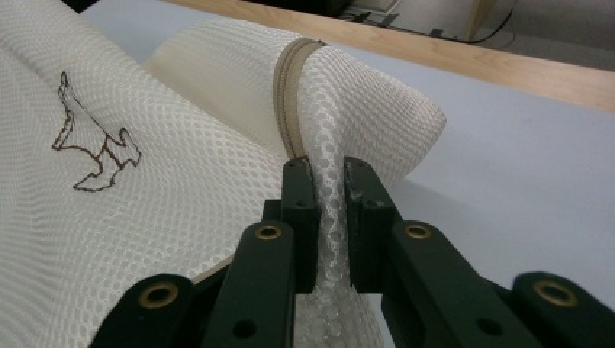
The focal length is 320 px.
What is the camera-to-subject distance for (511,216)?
0.679ft

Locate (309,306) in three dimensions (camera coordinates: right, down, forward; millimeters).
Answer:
(1, 37, 89)

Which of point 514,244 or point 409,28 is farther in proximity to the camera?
point 409,28

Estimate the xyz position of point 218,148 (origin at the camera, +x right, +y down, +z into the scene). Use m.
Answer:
(-0.042, -0.012, 0.149)

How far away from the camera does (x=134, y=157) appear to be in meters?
0.170

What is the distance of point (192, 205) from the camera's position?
143mm

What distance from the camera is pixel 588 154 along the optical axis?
0.738 feet

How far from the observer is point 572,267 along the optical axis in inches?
7.21

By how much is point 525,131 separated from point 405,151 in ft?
0.483

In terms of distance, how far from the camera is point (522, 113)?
257 millimetres

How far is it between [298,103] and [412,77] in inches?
8.47

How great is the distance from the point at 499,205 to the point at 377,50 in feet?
0.783

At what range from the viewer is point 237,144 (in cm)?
15.0

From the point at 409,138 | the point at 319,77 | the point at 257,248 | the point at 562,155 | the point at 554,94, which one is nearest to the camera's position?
the point at 257,248

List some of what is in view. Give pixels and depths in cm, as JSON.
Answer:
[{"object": "tan zipper", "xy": [290, 94], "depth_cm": 13.6}]

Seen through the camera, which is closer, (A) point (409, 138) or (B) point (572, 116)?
(A) point (409, 138)

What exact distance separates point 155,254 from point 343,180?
8.6 centimetres

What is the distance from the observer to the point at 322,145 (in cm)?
10.5
